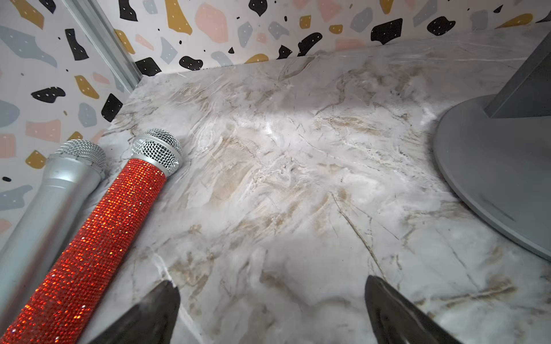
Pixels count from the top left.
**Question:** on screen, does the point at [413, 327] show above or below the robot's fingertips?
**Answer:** The point at [413, 327] appears below the robot's fingertips in the frame.

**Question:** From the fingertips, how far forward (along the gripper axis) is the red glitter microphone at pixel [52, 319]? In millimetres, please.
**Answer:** 12 mm in the pointing direction.

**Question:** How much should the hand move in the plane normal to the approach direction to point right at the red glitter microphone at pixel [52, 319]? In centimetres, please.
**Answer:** The gripper should go 14.5 cm to the left and 4.6 cm down.

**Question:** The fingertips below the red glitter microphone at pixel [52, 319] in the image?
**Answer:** No.

